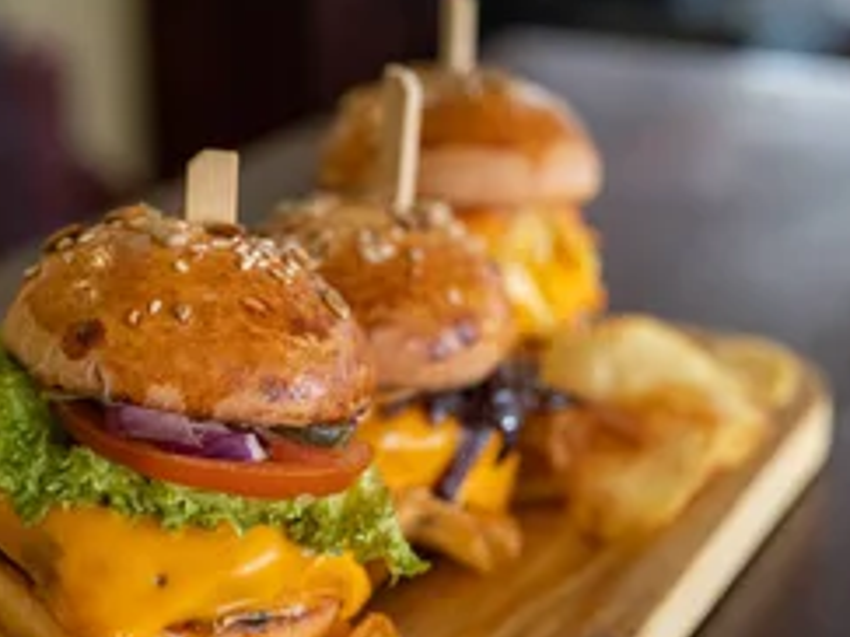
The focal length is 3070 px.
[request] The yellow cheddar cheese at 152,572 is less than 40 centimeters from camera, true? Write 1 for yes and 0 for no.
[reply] 0
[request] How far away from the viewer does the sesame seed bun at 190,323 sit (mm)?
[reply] 611 millimeters
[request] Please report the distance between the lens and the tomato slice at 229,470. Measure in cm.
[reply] 61.4 centimeters
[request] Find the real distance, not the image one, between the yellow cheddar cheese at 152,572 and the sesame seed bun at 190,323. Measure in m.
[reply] 0.051 meters
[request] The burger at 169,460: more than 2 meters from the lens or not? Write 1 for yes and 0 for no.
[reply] 0
